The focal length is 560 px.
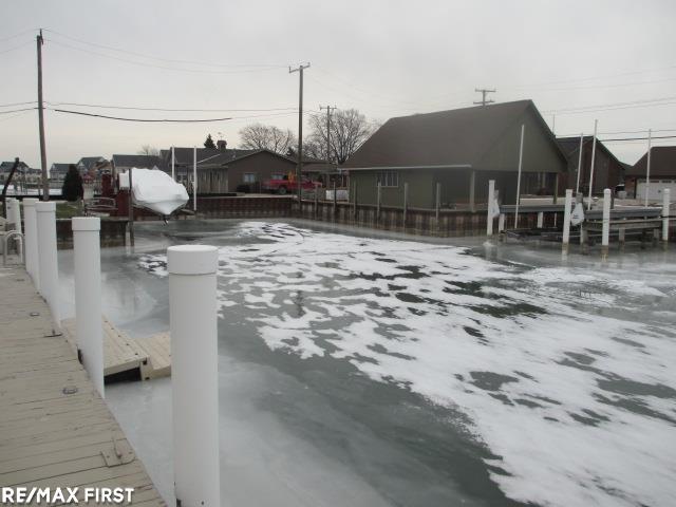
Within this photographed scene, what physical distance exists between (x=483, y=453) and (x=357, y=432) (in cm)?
107

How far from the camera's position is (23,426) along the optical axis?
3363mm

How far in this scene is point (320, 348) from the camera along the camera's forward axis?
7.35 m

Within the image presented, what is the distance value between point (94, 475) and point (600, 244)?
2041 centimetres

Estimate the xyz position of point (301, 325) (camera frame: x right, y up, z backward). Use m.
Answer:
(-0.55, -1.09, -8.47)

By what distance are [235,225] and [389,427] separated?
23373mm

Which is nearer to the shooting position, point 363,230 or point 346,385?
point 346,385

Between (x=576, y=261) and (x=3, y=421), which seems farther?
(x=576, y=261)

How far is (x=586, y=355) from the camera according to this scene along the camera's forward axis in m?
7.21

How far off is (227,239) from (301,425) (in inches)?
644

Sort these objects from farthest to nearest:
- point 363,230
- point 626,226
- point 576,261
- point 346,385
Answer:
point 363,230 > point 626,226 > point 576,261 > point 346,385

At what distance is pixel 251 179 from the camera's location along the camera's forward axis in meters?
55.5

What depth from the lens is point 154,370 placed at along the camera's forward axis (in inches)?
236

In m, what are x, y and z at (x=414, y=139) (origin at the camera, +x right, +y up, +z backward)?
(4.03, 5.97, -29.59)

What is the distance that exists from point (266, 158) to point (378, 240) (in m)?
37.4

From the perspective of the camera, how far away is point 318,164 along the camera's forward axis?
2906 inches

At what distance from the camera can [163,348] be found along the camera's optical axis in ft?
21.6

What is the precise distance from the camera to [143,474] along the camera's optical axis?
2775mm

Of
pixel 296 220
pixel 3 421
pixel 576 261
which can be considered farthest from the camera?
pixel 296 220

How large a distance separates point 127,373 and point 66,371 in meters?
1.63

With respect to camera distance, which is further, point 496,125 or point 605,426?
point 496,125

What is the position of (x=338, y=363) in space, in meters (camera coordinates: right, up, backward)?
(0.01, -1.32, -6.71)

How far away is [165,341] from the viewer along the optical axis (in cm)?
679
